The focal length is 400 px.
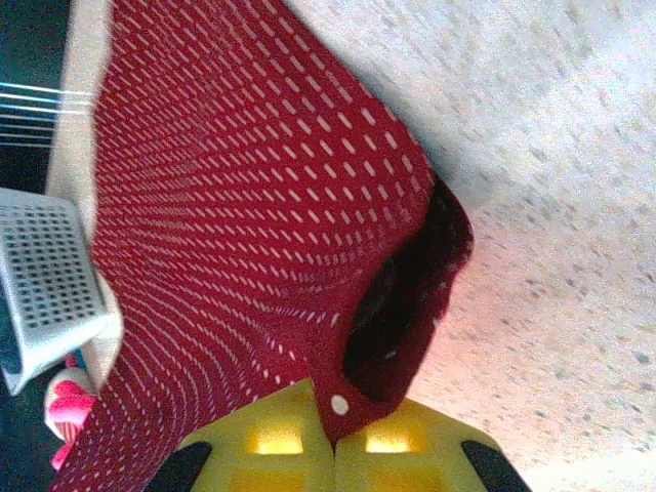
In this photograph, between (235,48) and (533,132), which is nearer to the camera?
(533,132)

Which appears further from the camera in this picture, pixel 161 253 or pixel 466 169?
pixel 161 253

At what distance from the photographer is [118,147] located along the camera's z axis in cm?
38.3

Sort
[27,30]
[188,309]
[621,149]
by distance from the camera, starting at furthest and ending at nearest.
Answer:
[27,30] → [188,309] → [621,149]

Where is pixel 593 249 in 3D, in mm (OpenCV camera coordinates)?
(95, 0, 143)

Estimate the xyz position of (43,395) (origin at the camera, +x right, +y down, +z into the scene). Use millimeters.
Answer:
(-525, 266, 728)

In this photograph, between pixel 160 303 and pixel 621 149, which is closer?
pixel 621 149

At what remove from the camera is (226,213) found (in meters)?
0.279

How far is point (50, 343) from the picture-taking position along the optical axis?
0.489 m

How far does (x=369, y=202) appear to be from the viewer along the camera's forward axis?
0.635 feet

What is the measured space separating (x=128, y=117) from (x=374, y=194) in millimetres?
281

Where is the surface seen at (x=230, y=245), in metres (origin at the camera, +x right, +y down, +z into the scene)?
(-0.069, -0.003, 0.280)

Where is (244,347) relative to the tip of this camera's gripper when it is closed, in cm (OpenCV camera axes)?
(-6.0, 3.2, 18.2)

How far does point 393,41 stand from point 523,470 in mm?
202

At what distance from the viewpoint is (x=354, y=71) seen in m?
0.203

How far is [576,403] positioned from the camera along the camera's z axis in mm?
155

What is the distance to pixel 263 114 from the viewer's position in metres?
0.238

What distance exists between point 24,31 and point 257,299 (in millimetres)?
471

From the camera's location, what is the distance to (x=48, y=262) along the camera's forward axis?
0.516 meters

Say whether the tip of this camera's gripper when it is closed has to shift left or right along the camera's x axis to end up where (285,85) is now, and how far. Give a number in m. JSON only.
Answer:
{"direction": "left", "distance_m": 0.026}

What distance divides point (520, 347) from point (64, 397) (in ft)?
2.194

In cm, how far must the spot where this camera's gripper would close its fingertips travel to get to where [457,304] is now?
10.8

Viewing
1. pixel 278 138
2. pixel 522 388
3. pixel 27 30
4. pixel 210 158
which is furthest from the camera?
pixel 27 30

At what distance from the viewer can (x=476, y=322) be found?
0.587 feet

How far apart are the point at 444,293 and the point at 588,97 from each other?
3.34 inches

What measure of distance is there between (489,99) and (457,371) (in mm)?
121

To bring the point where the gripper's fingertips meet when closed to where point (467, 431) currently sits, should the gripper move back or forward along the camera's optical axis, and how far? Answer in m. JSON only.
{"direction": "back", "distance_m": 0.028}
